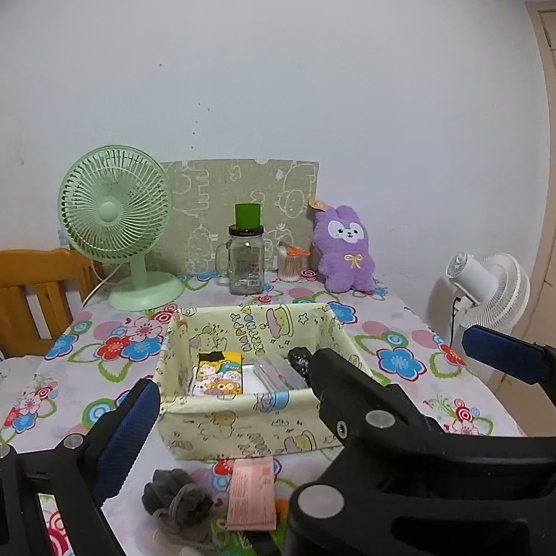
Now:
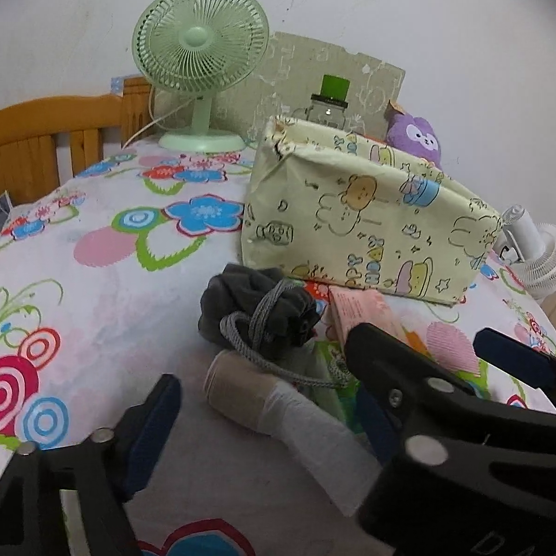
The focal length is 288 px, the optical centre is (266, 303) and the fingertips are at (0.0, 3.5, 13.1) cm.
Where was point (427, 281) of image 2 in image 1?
[313, 441]
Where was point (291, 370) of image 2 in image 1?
[194, 540]
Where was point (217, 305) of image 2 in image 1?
[150, 504]
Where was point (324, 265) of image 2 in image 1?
[223, 453]
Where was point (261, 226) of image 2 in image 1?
[170, 442]
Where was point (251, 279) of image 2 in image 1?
[167, 485]
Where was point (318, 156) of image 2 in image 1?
[183, 409]
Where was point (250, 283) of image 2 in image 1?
[167, 488]
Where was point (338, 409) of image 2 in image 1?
out of view
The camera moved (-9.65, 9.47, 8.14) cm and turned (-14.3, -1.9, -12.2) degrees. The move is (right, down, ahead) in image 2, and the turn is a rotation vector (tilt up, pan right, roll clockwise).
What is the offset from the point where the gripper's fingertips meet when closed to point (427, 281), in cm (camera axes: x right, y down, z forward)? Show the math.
Match in image 1: (313, 441)
Lens distortion: too large to triangulate
Depth by eye: about 20.3 cm
Right of the camera: about 12.8 cm
Down from the camera: about -1.7 cm
Offset = (right, down, depth) - fingertips = (12.8, -1.7, 20.3) - (0.0, 3.5, 13.1) = (12.8, -5.2, 7.2) cm
Between the fingers? no
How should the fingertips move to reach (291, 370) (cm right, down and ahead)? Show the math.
Match in image 1: (194, 540)
Lens distortion: too large to triangulate
Depth by eye: about 13.2 cm
Right of the camera = (x - centre x) * depth / focal length = (291 - 266) * 13.2 / 288 = 1.1 cm
Down from the camera = (y - centre y) * depth / focal length = (370 - 303) * 13.2 / 288 = 3.1 cm
Offset = (right, down, depth) - fingertips = (1.1, 3.1, 13.2) - (0.0, 3.5, 13.1) = (1.1, -0.4, 0.1) cm
Between the fingers? yes
